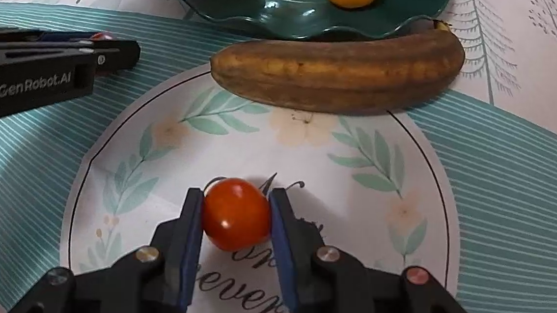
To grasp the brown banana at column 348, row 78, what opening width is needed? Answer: Approx. 3.3cm.
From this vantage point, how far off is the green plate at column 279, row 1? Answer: Approx. 18.3cm.
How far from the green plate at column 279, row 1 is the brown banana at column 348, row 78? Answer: Approx. 8.8cm.
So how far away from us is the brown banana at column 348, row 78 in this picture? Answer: Approx. 12.1cm.
